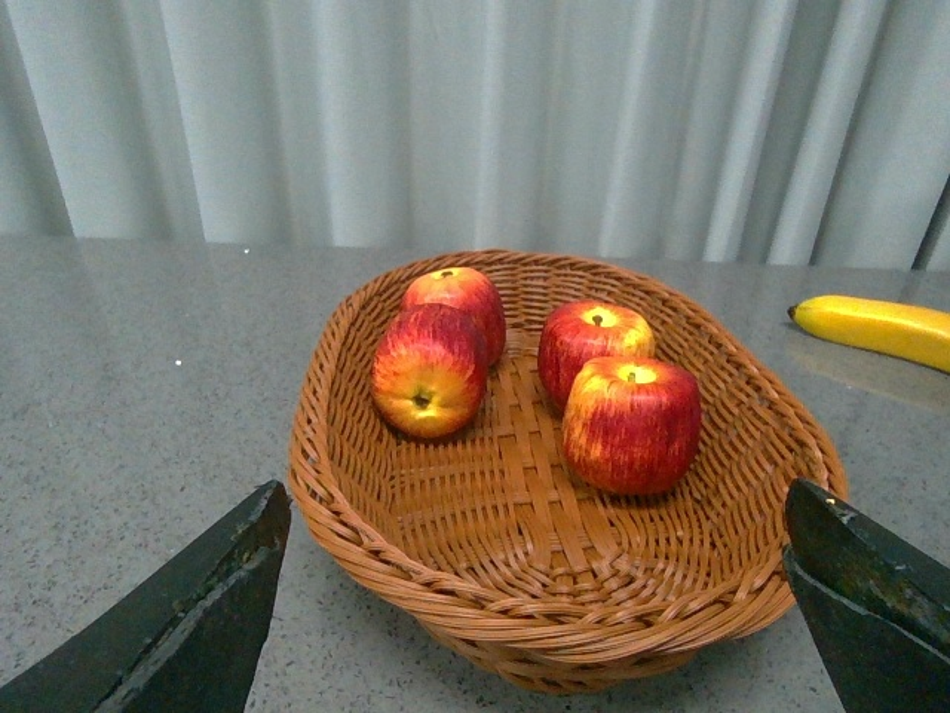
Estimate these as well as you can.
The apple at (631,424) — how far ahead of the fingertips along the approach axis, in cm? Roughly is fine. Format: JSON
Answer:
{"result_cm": 14}
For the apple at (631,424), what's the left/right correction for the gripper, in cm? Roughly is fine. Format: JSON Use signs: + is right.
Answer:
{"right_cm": 6}
